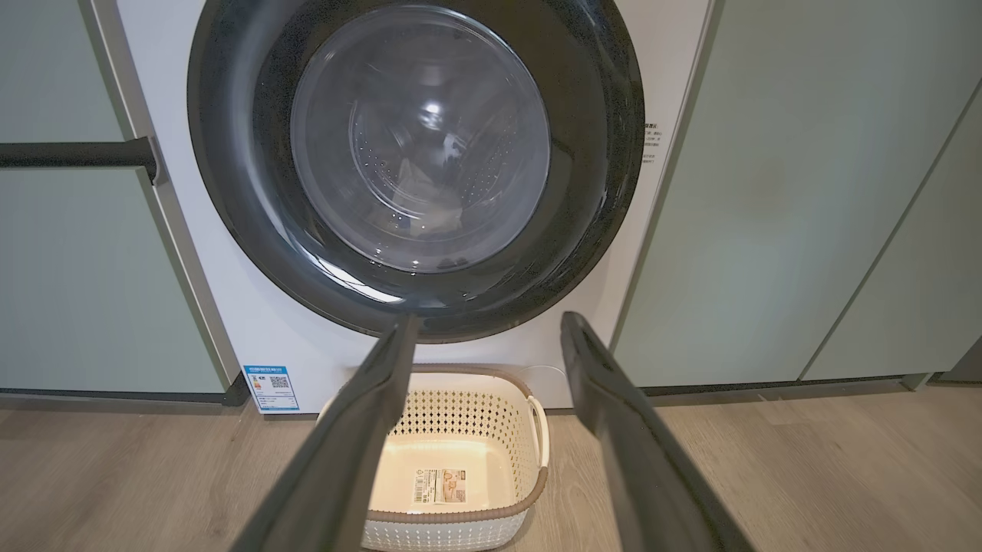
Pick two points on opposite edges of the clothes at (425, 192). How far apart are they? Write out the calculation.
Actual size ~ 8.3 cm
Edges: (421, 169), (432, 232)
Size in the image = sqrt((432 - 421)**2 + (232 - 169)**2) = 64 px
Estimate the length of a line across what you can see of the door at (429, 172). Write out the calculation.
Actual size ~ 47.9 cm
Edges: (200, 172), (638, 172)
Size in the image = 638 - 200 = 438 px
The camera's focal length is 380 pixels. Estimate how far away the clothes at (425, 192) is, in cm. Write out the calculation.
Distance = focal length * actual size / size in the image = 380 * 8.3 / 64 = 49.3 cm
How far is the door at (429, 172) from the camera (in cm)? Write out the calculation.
Distance = focal length * actual size / size in the image = 380 * 47.9 / 438 = 41.6 cm
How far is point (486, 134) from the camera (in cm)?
43.8
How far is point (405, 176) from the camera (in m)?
0.468
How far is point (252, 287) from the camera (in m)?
0.516
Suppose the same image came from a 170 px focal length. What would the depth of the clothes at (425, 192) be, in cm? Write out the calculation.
Distance = focal length * actual size / size in the image = 170 * 8.3 / 64 = 22.0 cm
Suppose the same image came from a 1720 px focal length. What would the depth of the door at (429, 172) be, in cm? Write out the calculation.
Distance = focal length * actual size / size in the image = 1720 * 47.9 / 438 = 188.1 cm
